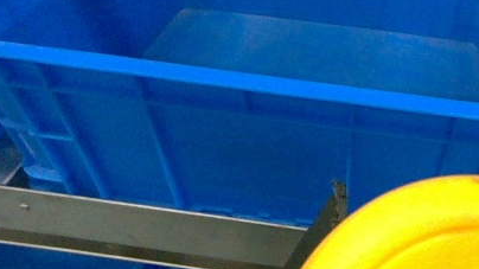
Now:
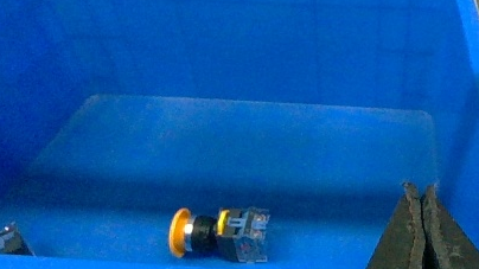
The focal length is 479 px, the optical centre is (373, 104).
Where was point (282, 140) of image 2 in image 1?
[350, 55]
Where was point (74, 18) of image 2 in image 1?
out of view
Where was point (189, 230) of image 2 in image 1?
hidden
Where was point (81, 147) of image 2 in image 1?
[180, 48]
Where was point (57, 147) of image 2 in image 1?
[160, 46]
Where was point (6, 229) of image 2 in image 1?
hidden
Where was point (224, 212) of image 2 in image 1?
hidden
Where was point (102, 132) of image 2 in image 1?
[196, 37]
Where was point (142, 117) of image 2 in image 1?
[229, 29]
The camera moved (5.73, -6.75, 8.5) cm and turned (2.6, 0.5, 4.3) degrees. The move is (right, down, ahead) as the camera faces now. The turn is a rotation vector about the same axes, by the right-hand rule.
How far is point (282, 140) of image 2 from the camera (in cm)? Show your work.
Match in image 1: (350, 55)
Lens distortion: small
Without the rotation = (350, 55) rotated by (-2.6, -0.5, -4.3) degrees = (343, 79)
Disparity in x = 343 - 282 = 61 px
Pixels from centre = 343 - 373 = -30 px
Depth = (focal length × move right - pixels from centre × move ahead) / disparity = (479 × 5.73 - (-30) × 8.5) / 61 = (2744.67 - (-255)) / 61 = 2999.67 / 61 = 49.2 cm
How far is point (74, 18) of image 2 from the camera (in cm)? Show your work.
Match in image 1: out of view, so can't triangulate
Estimated depth ≈ 47.9 cm
